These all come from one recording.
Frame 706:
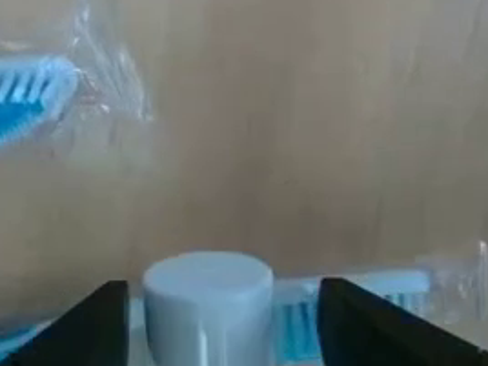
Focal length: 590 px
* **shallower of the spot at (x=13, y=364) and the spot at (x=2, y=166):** the spot at (x=13, y=364)
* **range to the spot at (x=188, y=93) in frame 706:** 4.6 in
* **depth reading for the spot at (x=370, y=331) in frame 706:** 3.4 in
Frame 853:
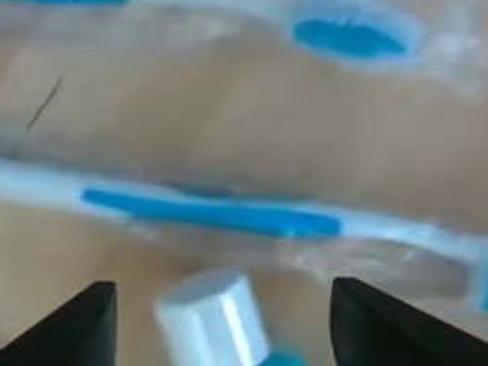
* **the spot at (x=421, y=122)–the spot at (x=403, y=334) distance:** 3.1 in
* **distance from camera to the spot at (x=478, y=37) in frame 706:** 4.8 in
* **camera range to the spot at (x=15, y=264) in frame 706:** 4.6 in
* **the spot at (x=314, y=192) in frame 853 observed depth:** 5.8 in
